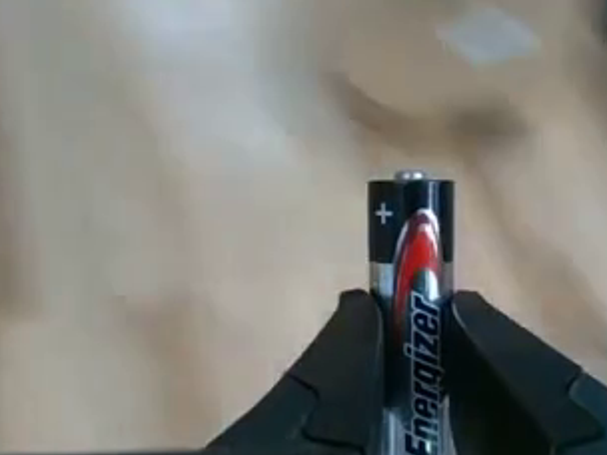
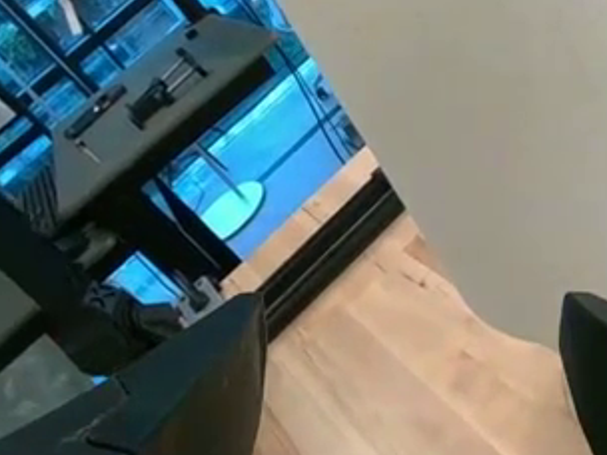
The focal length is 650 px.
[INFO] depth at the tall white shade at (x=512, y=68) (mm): 205
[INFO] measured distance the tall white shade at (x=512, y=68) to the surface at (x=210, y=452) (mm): 168
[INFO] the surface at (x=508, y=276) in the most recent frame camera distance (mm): 270
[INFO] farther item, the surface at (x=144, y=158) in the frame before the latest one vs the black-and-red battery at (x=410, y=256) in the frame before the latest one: surface at (x=144, y=158) in the frame before the latest one
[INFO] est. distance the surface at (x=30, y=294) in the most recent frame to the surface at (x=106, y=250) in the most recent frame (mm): 493
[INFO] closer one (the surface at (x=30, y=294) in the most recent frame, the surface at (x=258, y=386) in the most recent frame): surface at (x=258, y=386) in the most recent frame
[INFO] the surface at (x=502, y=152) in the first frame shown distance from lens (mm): 305
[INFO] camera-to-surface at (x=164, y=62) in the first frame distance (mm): 362
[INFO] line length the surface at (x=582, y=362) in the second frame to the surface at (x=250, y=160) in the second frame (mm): 2971
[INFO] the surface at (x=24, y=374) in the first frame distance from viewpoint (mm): 325
